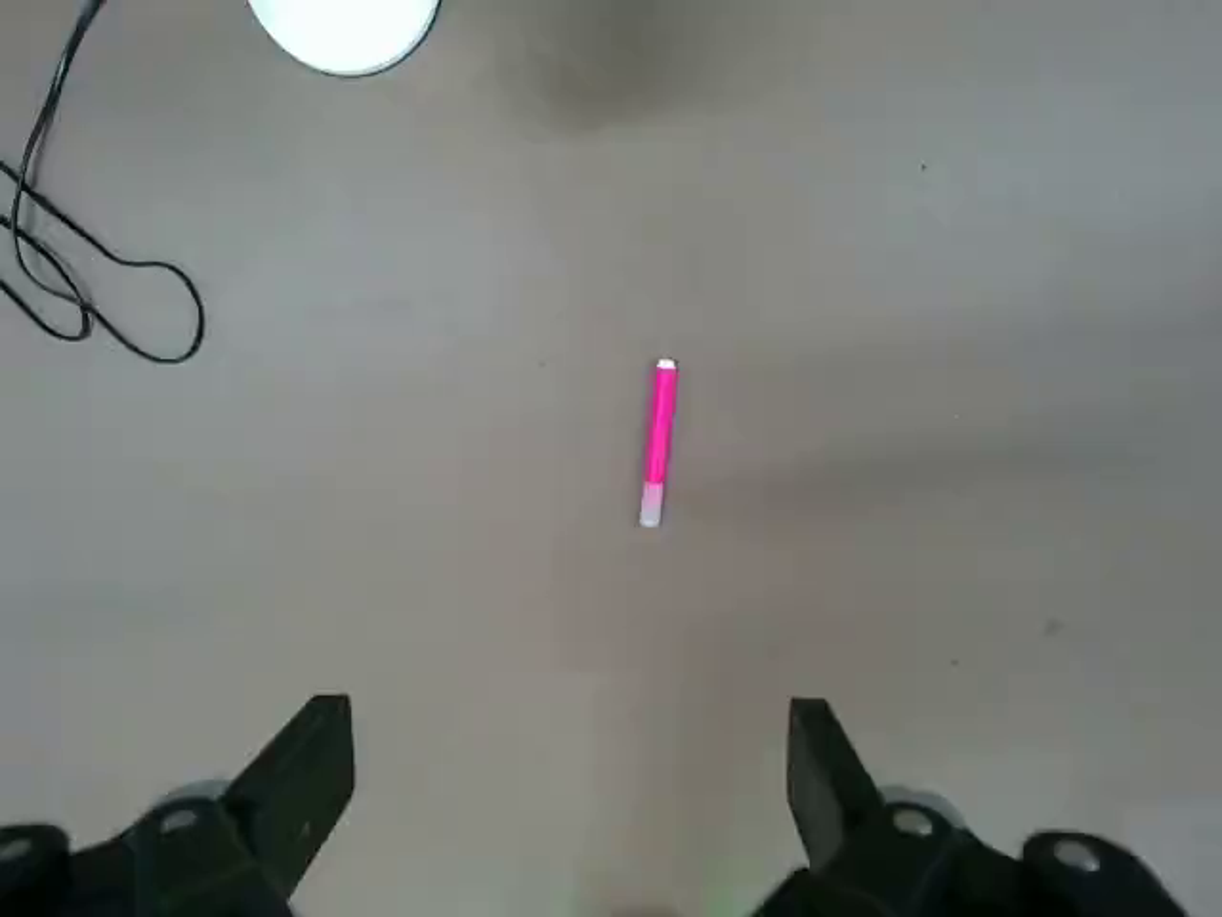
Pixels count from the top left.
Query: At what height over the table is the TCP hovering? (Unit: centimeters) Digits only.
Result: 43.8
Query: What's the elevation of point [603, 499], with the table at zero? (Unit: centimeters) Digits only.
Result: 0.0
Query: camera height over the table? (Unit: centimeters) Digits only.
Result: 58.1
